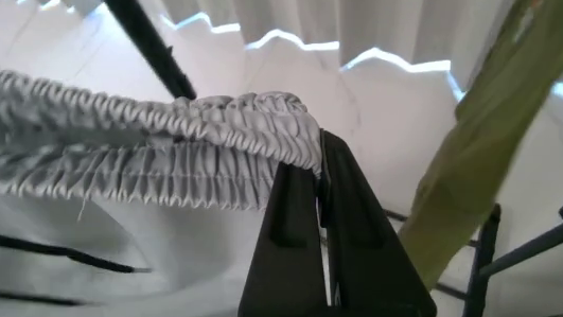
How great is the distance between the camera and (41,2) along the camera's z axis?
1.794 meters

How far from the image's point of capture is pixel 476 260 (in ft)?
3.038

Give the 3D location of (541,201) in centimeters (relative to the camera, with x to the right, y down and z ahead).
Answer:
(77.0, 12.9, 99.7)

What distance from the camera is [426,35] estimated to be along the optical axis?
1087 millimetres

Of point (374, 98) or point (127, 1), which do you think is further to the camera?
point (374, 98)

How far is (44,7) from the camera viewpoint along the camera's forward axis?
1.791 meters

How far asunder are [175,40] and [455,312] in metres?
1.460

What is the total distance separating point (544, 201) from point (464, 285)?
0.365 metres

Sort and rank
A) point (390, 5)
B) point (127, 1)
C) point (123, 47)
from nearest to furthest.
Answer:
point (127, 1) → point (390, 5) → point (123, 47)

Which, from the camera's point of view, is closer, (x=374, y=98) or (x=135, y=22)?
(x=135, y=22)

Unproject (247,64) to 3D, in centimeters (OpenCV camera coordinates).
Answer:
(-13.9, -38.8, 139.5)

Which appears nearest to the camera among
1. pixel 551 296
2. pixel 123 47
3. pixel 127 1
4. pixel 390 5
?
pixel 127 1

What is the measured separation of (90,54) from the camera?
1.564m

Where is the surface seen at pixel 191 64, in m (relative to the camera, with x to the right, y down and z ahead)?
(-0.382, -0.402, 1.444)

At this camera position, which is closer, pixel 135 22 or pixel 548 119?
pixel 135 22

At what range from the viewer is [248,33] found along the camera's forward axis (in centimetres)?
138.5

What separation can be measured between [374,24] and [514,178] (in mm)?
667

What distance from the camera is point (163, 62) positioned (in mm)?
629

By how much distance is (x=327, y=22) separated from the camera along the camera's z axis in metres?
1.260

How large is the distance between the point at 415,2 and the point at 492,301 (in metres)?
0.860

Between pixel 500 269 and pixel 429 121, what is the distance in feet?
1.730

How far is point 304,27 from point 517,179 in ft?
2.938

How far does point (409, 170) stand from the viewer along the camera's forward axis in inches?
42.29
